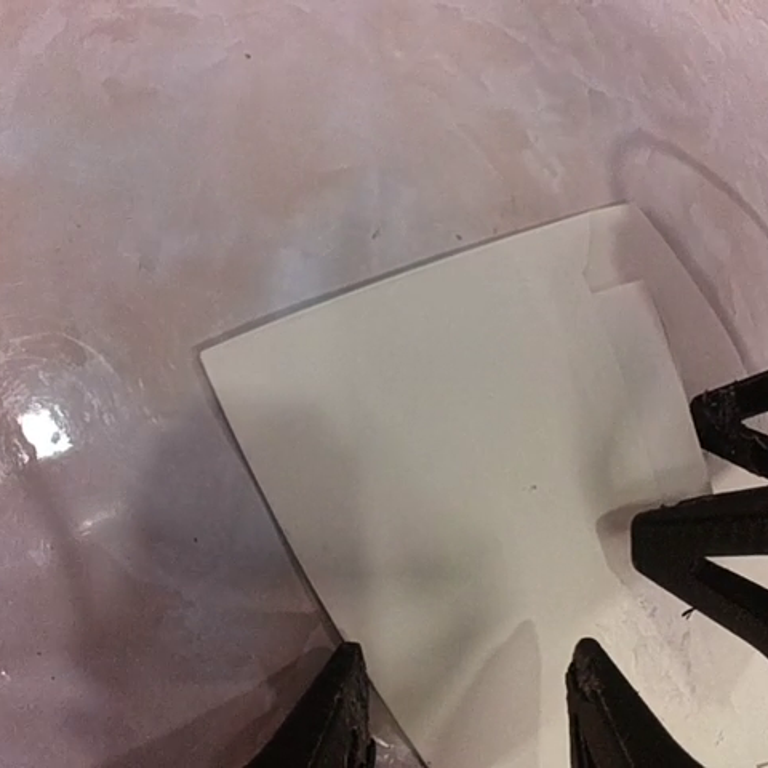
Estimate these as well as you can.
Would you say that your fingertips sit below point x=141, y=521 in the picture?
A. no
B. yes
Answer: B.
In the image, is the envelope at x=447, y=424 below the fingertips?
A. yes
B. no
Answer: B.
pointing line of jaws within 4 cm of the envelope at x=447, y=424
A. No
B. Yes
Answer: B.
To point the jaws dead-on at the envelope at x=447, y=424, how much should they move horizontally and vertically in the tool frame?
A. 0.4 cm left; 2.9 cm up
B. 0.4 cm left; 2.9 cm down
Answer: A.
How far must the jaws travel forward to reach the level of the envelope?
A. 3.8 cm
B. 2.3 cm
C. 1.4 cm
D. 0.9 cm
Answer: A.
